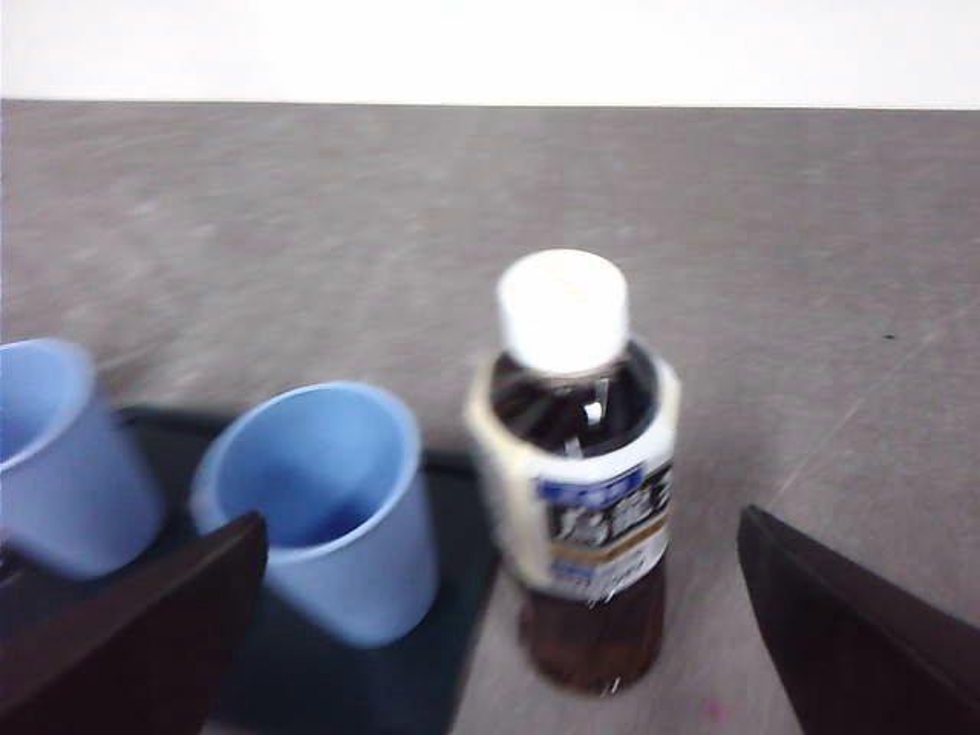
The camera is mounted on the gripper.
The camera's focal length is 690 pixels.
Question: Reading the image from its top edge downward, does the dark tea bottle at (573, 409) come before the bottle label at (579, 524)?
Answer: Yes.

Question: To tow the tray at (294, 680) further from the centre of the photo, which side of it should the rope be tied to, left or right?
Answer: Left.

